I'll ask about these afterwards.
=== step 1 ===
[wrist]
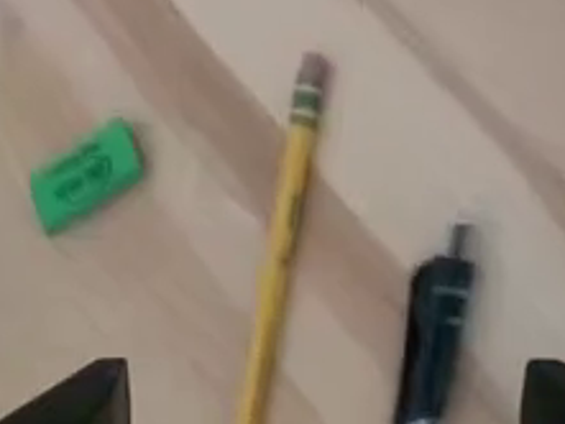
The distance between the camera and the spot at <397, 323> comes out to 22.9 centimeters.
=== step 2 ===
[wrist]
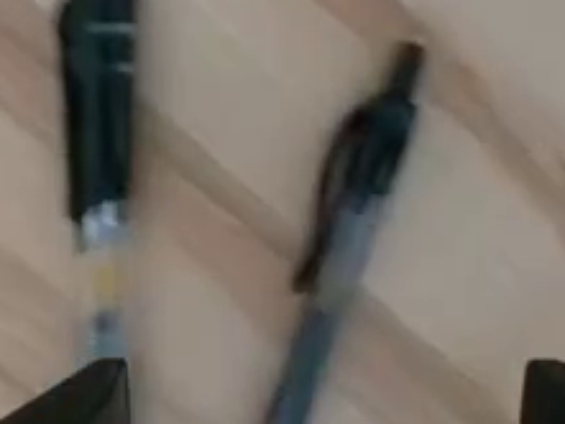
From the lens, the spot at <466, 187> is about 17.1 centimeters away.
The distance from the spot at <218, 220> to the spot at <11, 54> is 5.5 centimeters.
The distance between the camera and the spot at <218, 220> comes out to 17.6 centimeters.
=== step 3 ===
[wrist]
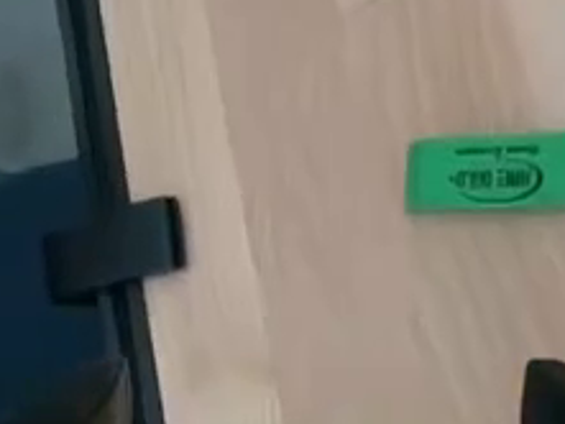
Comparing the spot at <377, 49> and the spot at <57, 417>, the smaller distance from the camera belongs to the spot at <57, 417>.
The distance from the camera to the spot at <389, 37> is 24.6 centimeters.
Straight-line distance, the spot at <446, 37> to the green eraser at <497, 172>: 4.4 centimeters.
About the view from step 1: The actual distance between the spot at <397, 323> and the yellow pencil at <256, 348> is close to 4.2 centimeters.
